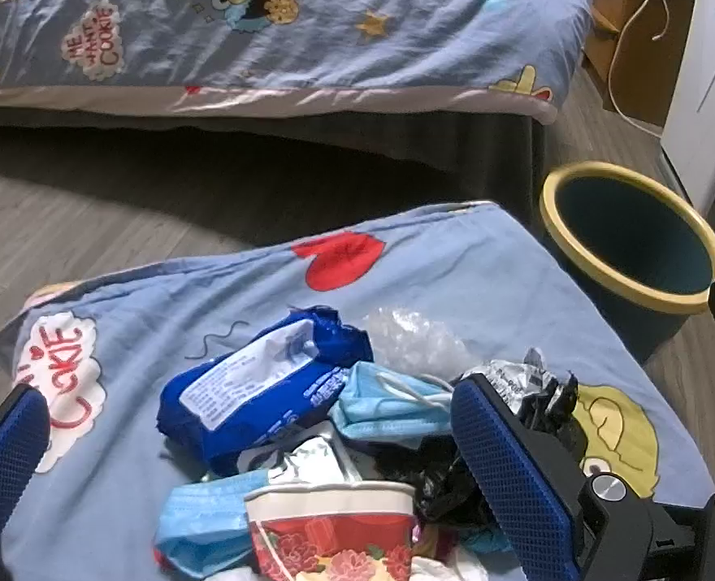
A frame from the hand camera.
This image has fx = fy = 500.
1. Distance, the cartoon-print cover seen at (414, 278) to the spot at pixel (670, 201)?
approximately 41.1 centimeters
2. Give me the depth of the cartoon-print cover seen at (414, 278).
approximately 47.1 centimeters
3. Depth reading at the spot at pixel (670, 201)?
approximately 58.3 centimeters
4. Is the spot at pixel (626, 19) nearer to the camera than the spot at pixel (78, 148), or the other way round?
the spot at pixel (78, 148)
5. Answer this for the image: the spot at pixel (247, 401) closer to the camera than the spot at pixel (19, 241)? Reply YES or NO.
YES
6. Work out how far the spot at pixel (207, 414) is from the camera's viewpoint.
approximately 28.7 centimeters
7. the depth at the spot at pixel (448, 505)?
approximately 27.0 centimeters
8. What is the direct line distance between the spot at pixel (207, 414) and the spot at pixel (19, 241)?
approximately 76.8 centimeters
